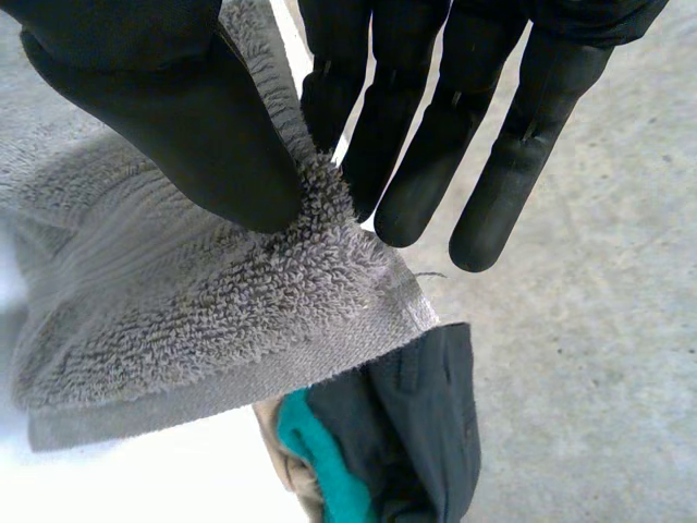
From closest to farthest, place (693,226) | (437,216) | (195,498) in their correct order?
(195,498)
(693,226)
(437,216)

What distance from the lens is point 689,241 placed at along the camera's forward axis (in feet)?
2.008

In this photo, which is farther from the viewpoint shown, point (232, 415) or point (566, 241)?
point (566, 241)

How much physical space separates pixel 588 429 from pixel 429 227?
448 millimetres

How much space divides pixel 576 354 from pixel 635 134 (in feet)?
1.177

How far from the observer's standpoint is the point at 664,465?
698mm

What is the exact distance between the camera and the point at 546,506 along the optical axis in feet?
2.661

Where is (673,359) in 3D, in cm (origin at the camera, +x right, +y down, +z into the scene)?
(50.8, 15.6, 65.6)

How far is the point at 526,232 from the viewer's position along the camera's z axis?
2.334 ft

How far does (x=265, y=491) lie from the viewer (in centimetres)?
39.9

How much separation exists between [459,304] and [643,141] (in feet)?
1.252

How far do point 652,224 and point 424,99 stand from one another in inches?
15.89

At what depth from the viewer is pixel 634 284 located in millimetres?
657

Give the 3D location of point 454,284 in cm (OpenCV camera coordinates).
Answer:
(20.2, 5.0, 79.0)

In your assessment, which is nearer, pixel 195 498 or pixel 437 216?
pixel 195 498

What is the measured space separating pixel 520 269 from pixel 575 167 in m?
0.185

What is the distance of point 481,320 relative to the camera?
2.567ft

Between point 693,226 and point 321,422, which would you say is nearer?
point 321,422

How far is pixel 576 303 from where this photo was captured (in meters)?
0.702

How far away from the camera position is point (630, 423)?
70.6 cm

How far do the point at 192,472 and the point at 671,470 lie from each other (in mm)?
763

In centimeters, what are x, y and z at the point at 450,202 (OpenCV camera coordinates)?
(18.6, -9.8, 75.7)

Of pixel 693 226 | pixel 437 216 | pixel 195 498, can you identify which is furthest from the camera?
pixel 437 216
